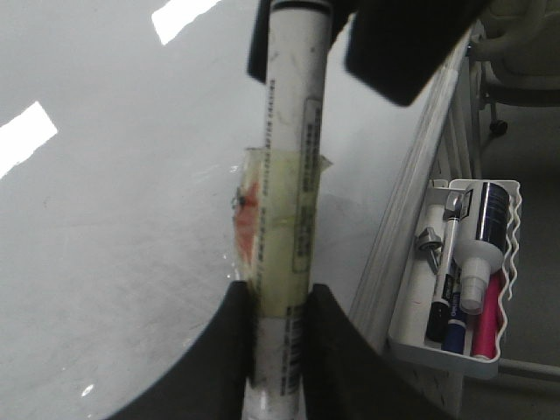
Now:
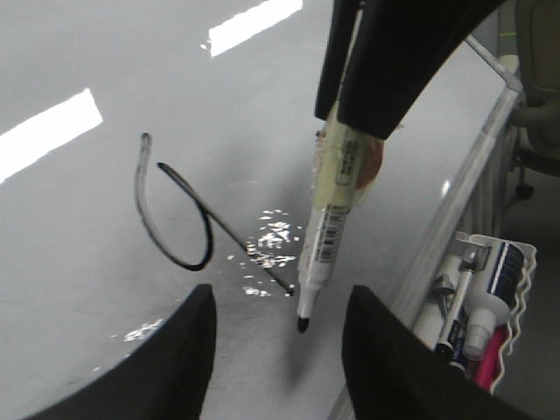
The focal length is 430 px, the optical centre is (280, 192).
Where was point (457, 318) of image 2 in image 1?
[449, 271]
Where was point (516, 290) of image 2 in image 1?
[506, 232]
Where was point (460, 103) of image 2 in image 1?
hidden
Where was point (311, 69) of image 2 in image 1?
[236, 23]
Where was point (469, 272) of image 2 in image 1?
[454, 221]
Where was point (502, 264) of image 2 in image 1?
[487, 206]
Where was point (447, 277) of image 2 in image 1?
[432, 230]
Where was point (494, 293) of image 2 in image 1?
[483, 239]
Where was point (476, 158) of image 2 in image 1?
[440, 95]
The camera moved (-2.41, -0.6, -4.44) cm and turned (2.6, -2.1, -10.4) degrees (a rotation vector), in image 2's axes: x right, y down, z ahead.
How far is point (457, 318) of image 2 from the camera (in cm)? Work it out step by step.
Same point in image 1: (449, 271)
Lens distortion: small
Without the rotation = (449, 271) rotated by (-2.6, 2.1, 10.4) degrees = (450, 324)
Parallax in x = 450 − 457 = -7 px, too small to triangulate
Depth ≈ 43.4 cm
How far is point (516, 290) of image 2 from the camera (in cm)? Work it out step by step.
Same point in image 1: (506, 232)
Lens distortion: small
Without the rotation = (506, 232) rotated by (-2.6, 2.1, 10.4) degrees = (515, 295)
Parallax in y = 295 − 290 = 5 px, too small to triangulate
Depth ≈ 44.2 cm
